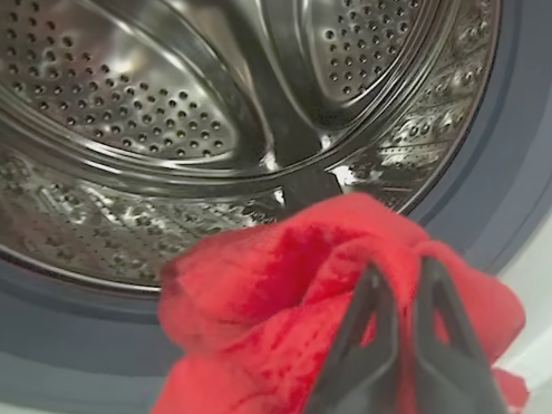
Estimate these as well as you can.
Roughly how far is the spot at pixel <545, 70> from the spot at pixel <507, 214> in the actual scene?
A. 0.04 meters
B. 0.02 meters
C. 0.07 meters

C

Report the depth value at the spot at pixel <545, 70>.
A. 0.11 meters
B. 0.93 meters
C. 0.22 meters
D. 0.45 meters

C

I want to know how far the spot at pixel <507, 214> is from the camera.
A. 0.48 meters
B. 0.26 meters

B

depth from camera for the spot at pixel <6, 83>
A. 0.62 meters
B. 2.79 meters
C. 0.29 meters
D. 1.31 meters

A

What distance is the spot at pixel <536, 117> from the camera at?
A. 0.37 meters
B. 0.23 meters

B

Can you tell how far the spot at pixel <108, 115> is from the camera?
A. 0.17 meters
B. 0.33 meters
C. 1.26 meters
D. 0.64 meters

D

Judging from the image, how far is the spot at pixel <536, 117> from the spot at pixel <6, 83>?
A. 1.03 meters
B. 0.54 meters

B

